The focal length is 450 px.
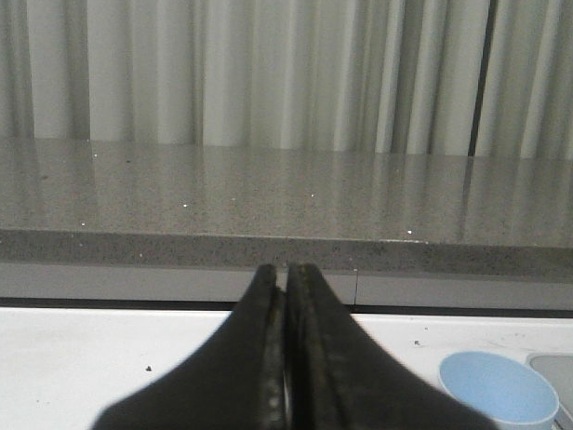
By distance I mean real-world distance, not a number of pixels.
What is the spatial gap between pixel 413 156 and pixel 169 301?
714mm

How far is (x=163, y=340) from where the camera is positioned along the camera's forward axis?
0.493 meters

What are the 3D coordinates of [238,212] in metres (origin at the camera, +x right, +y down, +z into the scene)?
(-0.064, -0.003, 0.611)

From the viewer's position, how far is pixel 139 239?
20.76 inches

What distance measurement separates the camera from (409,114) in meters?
1.008

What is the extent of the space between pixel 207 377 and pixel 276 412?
12 mm

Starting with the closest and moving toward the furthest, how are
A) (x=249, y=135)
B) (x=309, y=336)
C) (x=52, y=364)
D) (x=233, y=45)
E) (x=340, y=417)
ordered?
1. (x=340, y=417)
2. (x=309, y=336)
3. (x=52, y=364)
4. (x=233, y=45)
5. (x=249, y=135)

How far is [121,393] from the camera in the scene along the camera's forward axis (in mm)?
413

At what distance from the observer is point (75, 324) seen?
515 mm

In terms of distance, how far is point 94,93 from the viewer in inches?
38.84

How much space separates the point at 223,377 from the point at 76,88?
108.2cm

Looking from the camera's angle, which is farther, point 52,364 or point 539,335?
point 539,335

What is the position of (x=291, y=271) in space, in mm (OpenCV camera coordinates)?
(1, 14, 117)

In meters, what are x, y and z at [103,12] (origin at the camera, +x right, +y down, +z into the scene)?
(-0.382, -0.423, 0.946)

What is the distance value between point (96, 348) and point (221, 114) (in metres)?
0.638

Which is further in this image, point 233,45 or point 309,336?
point 233,45

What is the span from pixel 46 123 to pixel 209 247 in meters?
0.721

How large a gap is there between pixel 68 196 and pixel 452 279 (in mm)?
524

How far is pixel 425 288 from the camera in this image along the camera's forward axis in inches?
22.35

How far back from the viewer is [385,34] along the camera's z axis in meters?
0.950

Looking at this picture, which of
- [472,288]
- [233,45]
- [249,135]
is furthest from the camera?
[249,135]

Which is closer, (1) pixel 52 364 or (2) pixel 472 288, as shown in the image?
(1) pixel 52 364

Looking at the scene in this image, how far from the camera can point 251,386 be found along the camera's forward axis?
0.219 feet
